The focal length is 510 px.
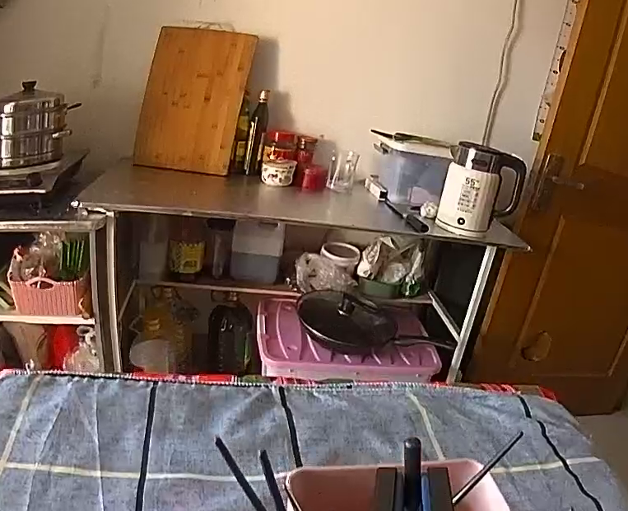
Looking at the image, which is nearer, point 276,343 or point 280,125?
point 276,343

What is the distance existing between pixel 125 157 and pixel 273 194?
1.787 feet

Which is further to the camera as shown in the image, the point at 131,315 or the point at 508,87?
the point at 508,87

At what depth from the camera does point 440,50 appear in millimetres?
1556

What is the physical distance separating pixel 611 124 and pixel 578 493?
1.241m

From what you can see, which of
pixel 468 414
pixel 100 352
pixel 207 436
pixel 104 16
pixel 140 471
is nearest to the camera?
pixel 140 471

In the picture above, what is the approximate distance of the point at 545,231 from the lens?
144.0cm

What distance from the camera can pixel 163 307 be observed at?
5.272 ft

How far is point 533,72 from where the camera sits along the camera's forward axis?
1.609 m

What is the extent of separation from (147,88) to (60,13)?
0.431 m

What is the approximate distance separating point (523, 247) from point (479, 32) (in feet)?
2.550

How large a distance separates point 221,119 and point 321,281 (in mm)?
596

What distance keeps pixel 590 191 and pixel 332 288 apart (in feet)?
2.855

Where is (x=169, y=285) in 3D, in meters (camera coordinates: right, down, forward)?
(-0.455, 0.081, 1.553)

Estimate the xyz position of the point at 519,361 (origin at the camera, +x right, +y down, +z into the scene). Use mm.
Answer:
(713, 359, 1630)

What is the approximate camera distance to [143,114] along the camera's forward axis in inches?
57.98

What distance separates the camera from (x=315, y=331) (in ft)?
4.561

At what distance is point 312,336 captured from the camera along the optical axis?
142.6 centimetres

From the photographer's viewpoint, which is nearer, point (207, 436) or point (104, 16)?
point (207, 436)

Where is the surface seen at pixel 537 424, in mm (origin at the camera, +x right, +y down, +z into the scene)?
(295, 222, 599)

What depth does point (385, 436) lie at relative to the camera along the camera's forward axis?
55.4cm

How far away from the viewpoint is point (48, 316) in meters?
1.212

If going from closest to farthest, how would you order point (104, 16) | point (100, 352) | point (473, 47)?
point (100, 352)
point (104, 16)
point (473, 47)
